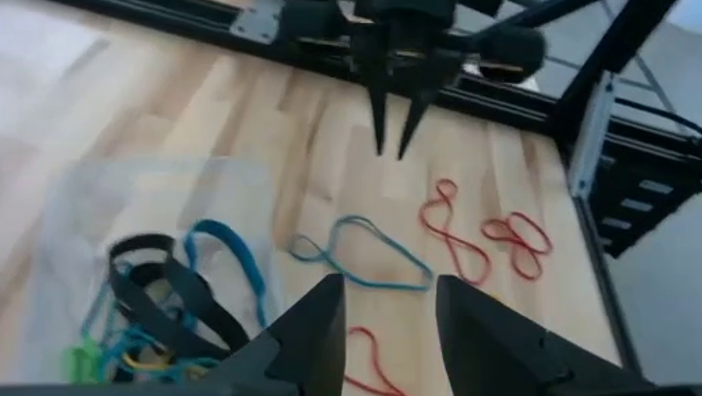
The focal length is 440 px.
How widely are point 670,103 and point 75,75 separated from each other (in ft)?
9.943

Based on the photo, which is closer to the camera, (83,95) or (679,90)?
(83,95)

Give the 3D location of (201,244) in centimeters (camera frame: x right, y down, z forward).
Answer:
(-12.3, 3.9, 35.9)

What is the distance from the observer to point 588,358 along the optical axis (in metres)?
0.064

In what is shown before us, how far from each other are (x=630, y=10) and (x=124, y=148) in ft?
1.759

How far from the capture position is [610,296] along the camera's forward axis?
0.424 metres

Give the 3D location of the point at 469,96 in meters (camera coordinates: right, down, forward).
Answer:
(0.155, -0.132, 0.579)

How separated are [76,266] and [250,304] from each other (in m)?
0.132

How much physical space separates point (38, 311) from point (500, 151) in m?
0.488

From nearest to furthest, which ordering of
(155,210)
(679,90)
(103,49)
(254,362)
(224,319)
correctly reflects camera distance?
(254,362)
(224,319)
(155,210)
(103,49)
(679,90)

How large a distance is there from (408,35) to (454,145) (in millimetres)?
253

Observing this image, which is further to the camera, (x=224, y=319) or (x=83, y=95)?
(x=83, y=95)

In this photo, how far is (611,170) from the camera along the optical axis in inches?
23.99

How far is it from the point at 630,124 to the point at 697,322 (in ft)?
4.494

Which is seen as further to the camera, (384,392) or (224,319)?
(384,392)

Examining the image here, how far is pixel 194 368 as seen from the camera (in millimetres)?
257

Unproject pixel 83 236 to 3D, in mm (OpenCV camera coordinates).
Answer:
(-210, 30, 342)

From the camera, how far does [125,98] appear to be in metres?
0.454

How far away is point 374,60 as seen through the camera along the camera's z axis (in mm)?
314

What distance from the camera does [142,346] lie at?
0.866 ft

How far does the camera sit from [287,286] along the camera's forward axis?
0.353 meters

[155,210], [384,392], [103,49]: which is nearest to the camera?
[384,392]

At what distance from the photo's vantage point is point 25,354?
27.7 centimetres
